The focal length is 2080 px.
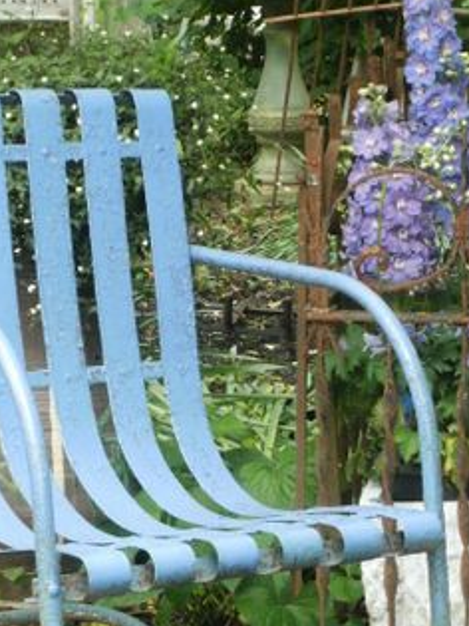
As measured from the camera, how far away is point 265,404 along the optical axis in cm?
476

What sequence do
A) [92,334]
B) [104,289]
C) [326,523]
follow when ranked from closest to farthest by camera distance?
[326,523], [104,289], [92,334]

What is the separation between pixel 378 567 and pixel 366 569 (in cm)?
3

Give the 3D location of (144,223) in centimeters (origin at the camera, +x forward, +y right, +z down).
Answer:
(441, -19, -19)

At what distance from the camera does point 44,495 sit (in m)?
2.86

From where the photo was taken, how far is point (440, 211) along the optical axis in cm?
371

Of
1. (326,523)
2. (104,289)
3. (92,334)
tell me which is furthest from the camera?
(92,334)

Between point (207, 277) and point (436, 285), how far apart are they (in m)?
2.87

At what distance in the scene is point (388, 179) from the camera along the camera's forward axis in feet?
11.9

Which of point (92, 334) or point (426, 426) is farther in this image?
point (92, 334)

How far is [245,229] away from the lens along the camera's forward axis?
6770mm

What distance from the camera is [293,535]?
3.01 metres

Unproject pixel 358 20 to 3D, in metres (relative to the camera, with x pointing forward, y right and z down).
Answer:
(7.89, 0.47, -1.10)

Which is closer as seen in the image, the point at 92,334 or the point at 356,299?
the point at 356,299

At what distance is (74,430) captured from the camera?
3589 millimetres

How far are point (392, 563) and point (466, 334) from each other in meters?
0.42

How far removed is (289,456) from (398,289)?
622mm

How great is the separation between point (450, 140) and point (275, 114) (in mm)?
4068

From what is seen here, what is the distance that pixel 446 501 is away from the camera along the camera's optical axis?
382 centimetres

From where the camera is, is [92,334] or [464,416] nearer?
[464,416]

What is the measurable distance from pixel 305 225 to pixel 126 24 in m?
4.45

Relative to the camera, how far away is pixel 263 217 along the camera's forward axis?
707cm

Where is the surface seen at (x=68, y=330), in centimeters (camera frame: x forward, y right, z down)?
(364, -29, 3)
